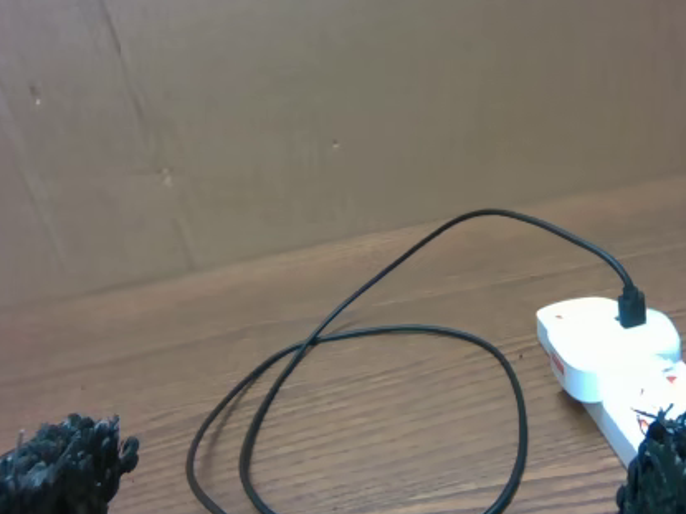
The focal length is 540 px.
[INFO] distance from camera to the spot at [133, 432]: 40.8 centimeters
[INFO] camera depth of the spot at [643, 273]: 43.8 centimeters
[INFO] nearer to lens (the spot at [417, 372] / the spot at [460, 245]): the spot at [417, 372]
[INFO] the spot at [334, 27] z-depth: 54.6 centimeters
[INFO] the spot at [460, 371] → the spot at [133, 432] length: 24.5 centimeters
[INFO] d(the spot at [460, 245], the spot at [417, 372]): 20.3 centimeters
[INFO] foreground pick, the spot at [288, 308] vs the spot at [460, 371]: the spot at [460, 371]
